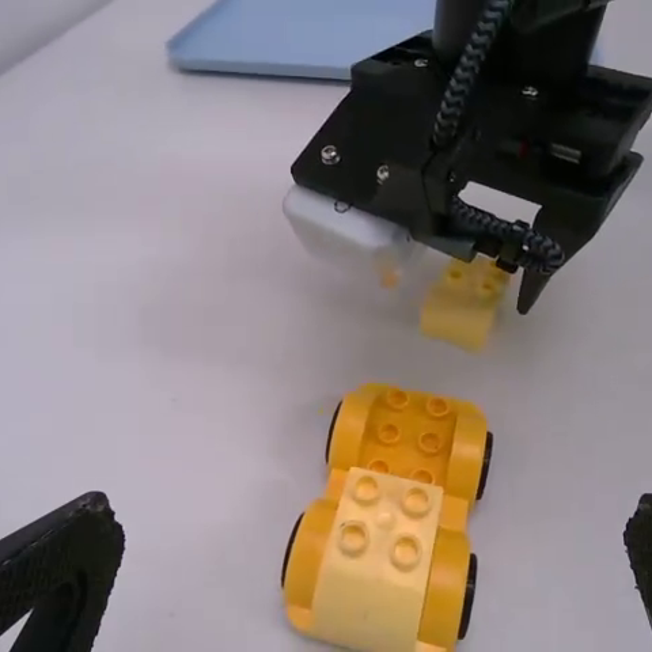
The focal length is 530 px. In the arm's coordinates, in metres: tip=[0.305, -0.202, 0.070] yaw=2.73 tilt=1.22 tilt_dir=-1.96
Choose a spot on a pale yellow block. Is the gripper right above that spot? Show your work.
Pale yellow block: at (372, 586)
Where the gripper would land: (389, 635)
Error right in the image ≈ -0.004 m
Error up in the image ≈ 0.011 m
Image right, in the arm's axes = (cos(yaw), sin(yaw)) = (cos(2.73), sin(2.73)) = (-0.916, 0.400)
Image up, in the arm's axes = (-sin(yaw), cos(yaw)) = (-0.400, -0.916)
Move = error right × image right + error up × image up = -0.004 × (-0.916, 0.400) + 0.011 × (-0.400, -0.916) = (-0.001, -0.012) m
New position = tip + move = (0.305, -0.202) + (-0.001, -0.012) = (0.304, -0.214) m
Distance to move = √((-0.001)² + (-0.012)²) = 0.012 m
Lined up (within 0.02 m)? 0.012 < 0.02, so yes
